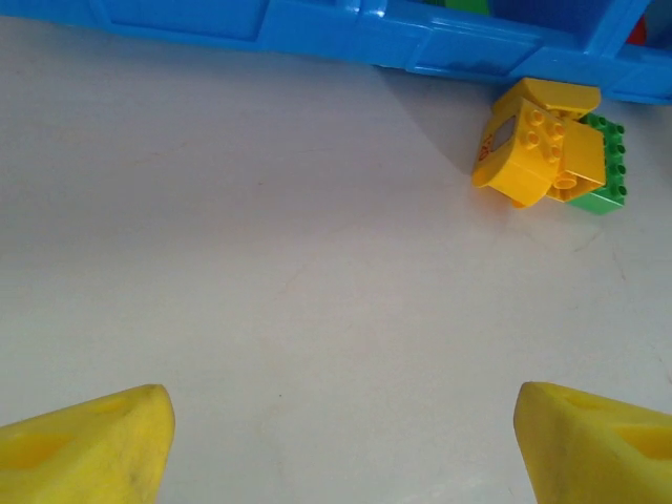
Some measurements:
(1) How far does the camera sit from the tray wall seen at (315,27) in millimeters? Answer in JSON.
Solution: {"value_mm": 190}
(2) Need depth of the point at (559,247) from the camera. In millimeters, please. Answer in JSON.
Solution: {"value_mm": 269}
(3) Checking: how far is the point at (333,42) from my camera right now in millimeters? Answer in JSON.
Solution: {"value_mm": 200}
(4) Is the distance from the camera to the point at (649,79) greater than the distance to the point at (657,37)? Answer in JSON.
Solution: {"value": false}
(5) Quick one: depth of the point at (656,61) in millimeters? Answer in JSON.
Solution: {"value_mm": 263}
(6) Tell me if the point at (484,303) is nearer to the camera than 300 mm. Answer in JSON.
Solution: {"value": true}
